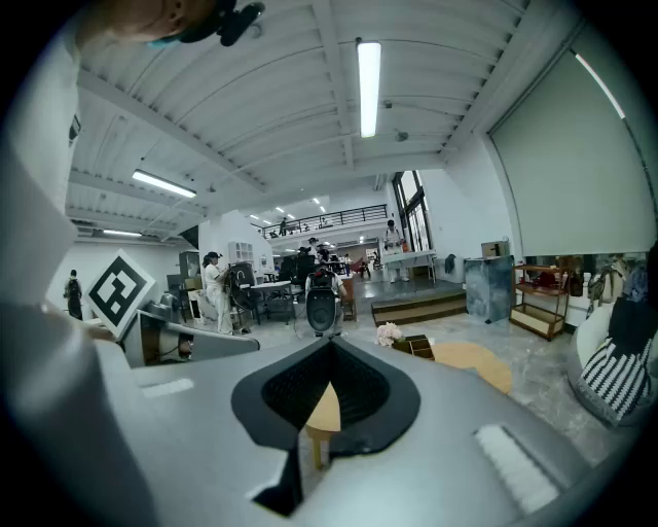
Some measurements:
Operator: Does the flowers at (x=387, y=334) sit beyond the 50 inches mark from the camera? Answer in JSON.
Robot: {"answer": false}
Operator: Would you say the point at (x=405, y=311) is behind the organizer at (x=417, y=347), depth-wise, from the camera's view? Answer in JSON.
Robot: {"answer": true}
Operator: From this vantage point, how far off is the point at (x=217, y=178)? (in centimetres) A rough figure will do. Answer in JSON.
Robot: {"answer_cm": 229}
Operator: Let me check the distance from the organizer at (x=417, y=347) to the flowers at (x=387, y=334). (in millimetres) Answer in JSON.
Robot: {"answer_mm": 185}
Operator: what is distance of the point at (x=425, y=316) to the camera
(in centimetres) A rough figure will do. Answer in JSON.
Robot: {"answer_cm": 192}
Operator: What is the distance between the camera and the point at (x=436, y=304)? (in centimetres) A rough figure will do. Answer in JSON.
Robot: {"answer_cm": 214}
